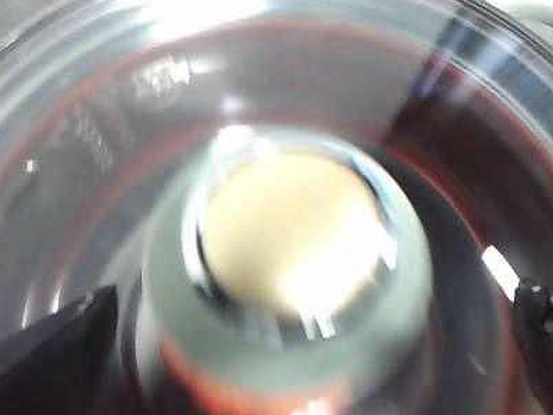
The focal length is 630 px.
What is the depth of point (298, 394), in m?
0.151
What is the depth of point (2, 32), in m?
0.364
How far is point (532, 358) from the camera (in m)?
0.129
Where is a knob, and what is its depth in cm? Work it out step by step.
Pixel: (288, 257)
Endpoints: (225, 179), (360, 292)
Apparent size = √((360 − 225)² + (292 − 179)²) = 176 px
Actual size ≈ 3.9 cm
Depth = focal length × actual size ÷ apparent size = 630 × 3.9 ÷ 176 = 14.0 cm
